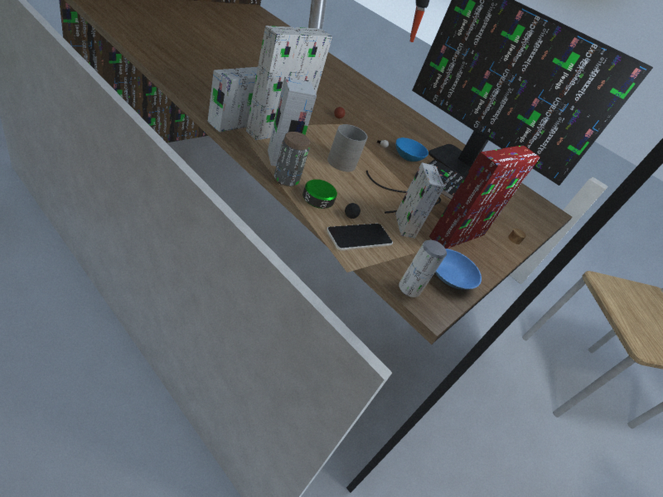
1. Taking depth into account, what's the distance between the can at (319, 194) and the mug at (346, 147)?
21.0cm
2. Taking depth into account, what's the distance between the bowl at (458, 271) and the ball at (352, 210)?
30.3cm
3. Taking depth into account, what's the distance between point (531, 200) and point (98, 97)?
134.4cm
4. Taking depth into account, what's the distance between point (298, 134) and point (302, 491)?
82.7cm
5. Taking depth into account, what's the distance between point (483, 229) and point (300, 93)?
60.9cm
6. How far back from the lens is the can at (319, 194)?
107.1cm
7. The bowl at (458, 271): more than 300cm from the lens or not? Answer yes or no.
No
